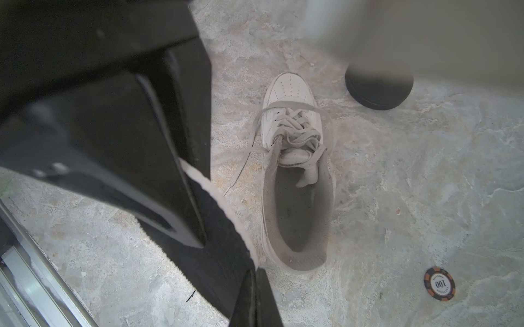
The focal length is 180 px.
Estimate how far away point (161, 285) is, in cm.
27.2
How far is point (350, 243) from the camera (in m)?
0.281
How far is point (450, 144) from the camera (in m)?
0.319
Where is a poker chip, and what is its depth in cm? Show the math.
Position in the image: (440, 284)
Edge pixels: (428, 292), (451, 276)
Size in pixels = sqrt((451 - 428)**2 + (292 - 276)**2) = 28 px
True size ~ 4.2 cm
Depth = focal length * true size / size in pixels = 180 * 4.2 / 28 = 27.0 cm
